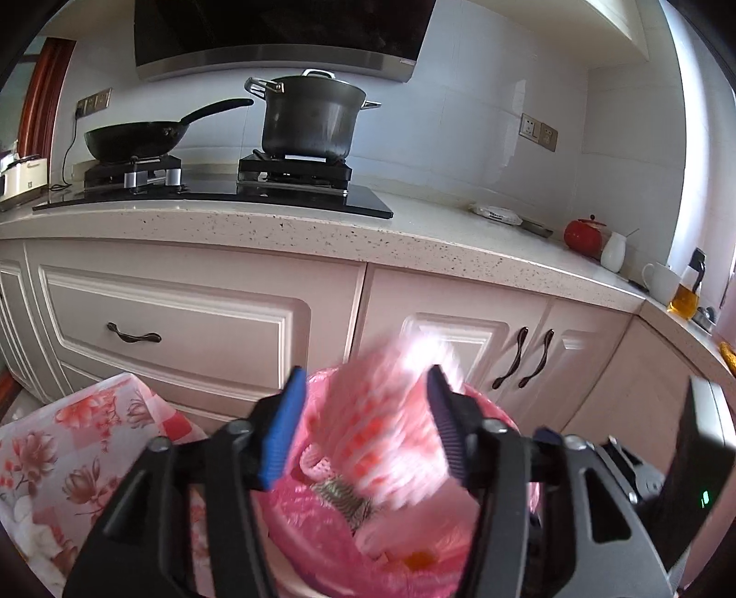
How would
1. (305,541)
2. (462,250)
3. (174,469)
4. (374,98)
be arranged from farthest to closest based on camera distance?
(374,98) > (462,250) > (305,541) > (174,469)

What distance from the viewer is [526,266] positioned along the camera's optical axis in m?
0.314

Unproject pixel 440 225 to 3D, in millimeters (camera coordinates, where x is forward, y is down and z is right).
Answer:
(402, -115, 110)

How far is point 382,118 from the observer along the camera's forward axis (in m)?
0.712

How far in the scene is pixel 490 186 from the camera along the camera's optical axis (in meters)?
0.819

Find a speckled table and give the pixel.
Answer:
(275, 226)

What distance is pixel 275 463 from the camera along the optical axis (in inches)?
2.87

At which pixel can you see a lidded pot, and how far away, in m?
[313, 120], 0.423 m

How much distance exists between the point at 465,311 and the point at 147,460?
375 millimetres

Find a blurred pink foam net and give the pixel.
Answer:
[391,428]

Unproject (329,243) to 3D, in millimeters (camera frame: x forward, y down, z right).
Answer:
(286, -61, -38)

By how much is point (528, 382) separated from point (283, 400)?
0.509 metres

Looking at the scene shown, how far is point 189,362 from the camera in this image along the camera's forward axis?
382 millimetres

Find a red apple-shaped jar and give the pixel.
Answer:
(582, 234)

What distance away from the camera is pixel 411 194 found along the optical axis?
825 millimetres

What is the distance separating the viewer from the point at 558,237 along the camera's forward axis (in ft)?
2.812

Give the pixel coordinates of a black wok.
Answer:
(137, 137)

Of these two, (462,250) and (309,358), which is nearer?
(462,250)

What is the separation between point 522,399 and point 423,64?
0.944 meters

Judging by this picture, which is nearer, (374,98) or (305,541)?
(305,541)

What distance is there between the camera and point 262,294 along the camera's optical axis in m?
0.339

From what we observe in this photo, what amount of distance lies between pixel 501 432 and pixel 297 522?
0.140m
